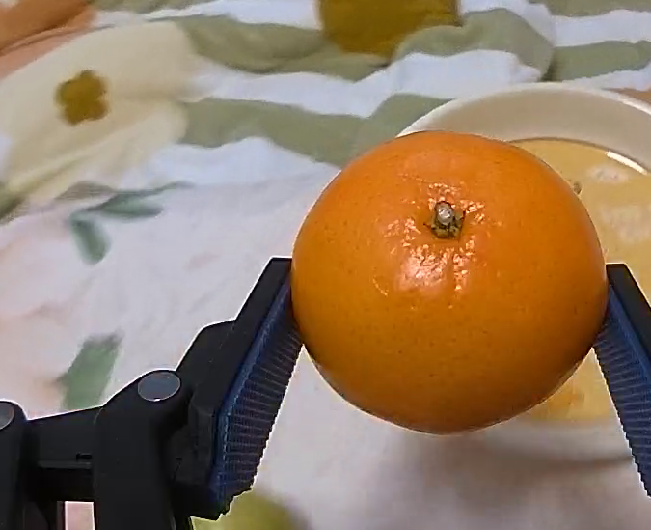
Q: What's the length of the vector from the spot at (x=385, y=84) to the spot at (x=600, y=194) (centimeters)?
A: 34.8 cm
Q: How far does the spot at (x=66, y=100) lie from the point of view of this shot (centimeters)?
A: 63.7 cm
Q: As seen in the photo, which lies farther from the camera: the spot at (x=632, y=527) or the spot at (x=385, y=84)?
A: the spot at (x=385, y=84)
